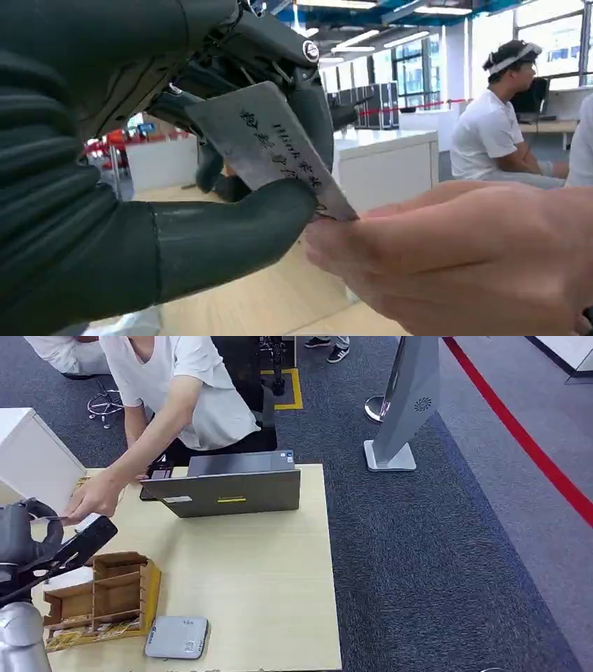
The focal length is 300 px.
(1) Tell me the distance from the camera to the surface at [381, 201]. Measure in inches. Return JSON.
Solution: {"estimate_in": 18.3}
